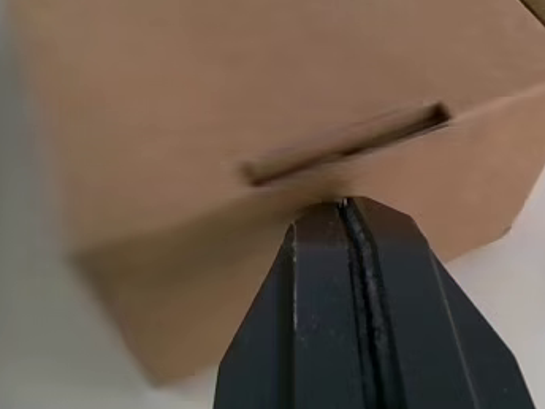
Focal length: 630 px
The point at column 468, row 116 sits 0.091 metres from the camera.
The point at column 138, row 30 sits 0.105 metres from the camera.
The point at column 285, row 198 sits 0.089 metres from the camera.
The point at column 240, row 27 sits 0.104 metres from the camera.
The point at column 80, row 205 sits 0.085 metres from the camera.
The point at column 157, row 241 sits 0.085 metres from the camera.
